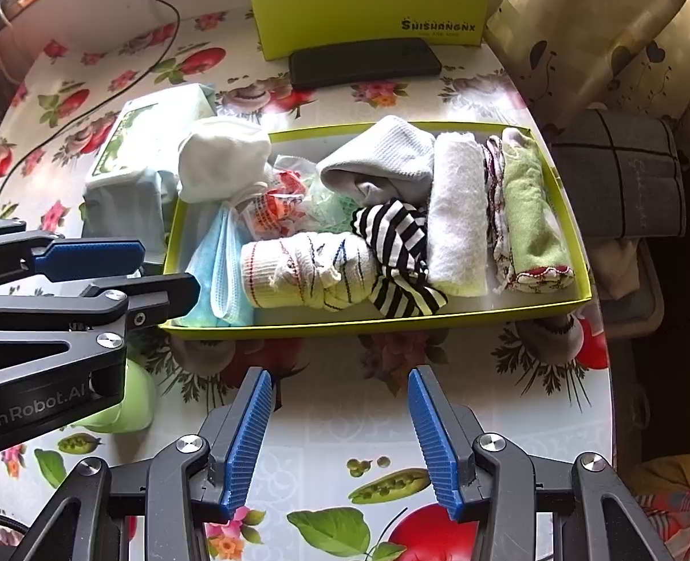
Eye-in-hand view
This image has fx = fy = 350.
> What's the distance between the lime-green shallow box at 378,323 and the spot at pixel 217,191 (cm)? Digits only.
13.9
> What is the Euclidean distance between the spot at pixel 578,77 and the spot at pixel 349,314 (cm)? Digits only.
42.6
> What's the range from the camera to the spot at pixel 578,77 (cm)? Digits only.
32.5
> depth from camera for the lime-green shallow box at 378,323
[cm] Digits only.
19.7
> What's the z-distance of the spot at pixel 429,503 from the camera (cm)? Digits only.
18.2
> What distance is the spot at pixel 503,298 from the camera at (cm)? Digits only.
22.0
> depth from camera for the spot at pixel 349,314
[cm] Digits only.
22.4
